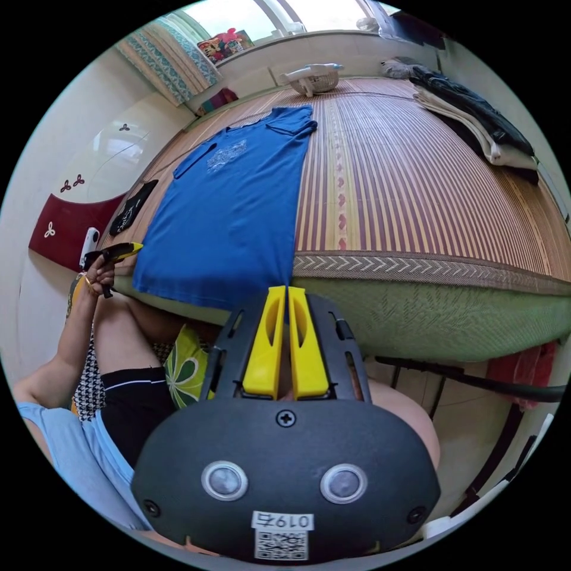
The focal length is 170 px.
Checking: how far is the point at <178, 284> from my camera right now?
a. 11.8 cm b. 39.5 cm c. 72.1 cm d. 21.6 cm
b
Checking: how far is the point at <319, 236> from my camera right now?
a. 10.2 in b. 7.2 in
a
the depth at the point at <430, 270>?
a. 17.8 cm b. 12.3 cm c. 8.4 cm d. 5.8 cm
a
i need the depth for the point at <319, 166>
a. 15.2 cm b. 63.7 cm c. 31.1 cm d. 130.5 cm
c
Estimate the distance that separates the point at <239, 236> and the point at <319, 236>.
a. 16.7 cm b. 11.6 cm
a
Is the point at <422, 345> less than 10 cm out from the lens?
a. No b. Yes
a
